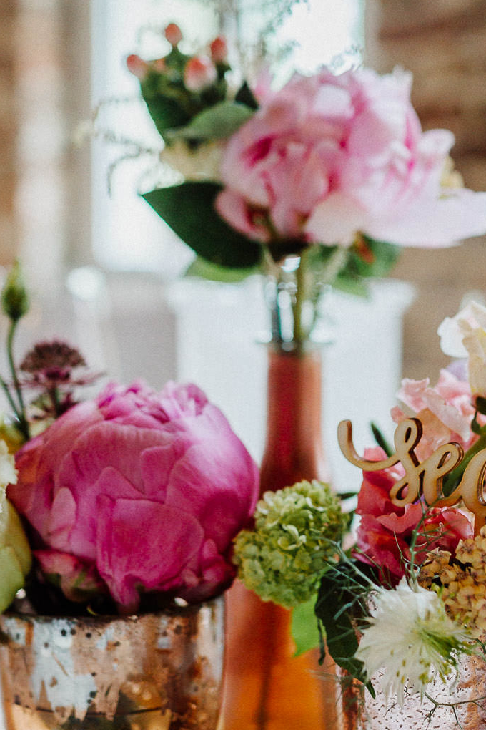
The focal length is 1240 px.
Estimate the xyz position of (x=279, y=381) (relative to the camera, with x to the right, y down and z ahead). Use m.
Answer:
(0.02, 0.01, 0.79)

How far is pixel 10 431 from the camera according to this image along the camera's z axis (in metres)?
0.66

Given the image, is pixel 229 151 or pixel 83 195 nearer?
pixel 229 151

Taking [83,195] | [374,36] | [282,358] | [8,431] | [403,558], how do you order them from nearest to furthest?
1. [403,558]
2. [8,431]
3. [282,358]
4. [374,36]
5. [83,195]

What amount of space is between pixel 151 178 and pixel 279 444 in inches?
7.6

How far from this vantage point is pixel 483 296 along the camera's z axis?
2028 mm

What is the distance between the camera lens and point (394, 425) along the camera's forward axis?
609mm

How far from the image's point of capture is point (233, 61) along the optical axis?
806 millimetres

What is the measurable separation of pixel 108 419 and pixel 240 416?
0.36 meters

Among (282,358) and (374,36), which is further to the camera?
(374,36)

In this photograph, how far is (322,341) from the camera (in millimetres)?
789

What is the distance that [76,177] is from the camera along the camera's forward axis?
3896 mm

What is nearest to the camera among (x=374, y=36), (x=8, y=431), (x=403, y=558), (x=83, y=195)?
(x=403, y=558)

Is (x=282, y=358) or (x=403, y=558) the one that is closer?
(x=403, y=558)

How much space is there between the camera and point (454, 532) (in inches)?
21.9

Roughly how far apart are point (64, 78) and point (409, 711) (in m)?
3.54

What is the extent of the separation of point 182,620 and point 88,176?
335cm

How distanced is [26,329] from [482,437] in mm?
362

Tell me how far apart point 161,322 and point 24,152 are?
7.31 feet

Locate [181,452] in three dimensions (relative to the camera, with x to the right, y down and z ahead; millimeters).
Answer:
(-29, 42, 595)

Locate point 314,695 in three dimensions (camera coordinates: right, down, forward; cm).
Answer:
(4, 21, 77)

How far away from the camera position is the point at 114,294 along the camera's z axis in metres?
2.23

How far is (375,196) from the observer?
2.22ft
